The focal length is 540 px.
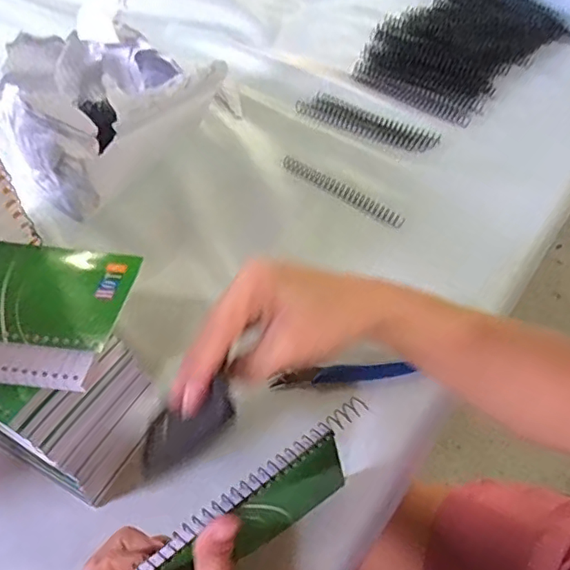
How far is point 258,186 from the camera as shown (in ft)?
1.87

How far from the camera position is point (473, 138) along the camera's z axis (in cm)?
59.8

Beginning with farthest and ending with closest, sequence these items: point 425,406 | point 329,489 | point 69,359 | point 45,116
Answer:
1. point 45,116
2. point 425,406
3. point 329,489
4. point 69,359

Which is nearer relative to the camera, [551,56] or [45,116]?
[45,116]

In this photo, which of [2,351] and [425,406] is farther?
[425,406]

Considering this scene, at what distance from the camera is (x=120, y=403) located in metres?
0.37

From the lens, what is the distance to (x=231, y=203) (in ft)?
1.81

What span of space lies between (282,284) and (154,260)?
0.25m

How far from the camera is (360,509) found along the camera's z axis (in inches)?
14.80

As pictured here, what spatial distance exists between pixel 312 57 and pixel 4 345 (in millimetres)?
528

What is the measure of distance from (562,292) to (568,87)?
0.86 metres

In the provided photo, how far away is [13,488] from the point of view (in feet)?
1.26

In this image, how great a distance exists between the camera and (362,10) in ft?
2.46

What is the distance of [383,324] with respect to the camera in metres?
0.31

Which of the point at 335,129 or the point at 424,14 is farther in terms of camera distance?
the point at 424,14

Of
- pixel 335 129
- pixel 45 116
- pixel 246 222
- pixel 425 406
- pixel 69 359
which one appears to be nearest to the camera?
pixel 69 359

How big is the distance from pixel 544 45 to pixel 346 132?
0.27m

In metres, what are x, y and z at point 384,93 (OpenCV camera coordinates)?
(0.117, -0.220, 0.645)

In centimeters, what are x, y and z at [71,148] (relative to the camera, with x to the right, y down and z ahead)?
(-18.2, -11.5, 48.5)

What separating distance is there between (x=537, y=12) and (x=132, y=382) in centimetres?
62.7

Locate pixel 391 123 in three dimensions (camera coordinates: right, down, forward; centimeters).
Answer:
(11.7, -17.3, 59.8)

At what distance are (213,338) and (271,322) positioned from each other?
0.03 metres

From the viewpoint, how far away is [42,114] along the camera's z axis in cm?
47.3
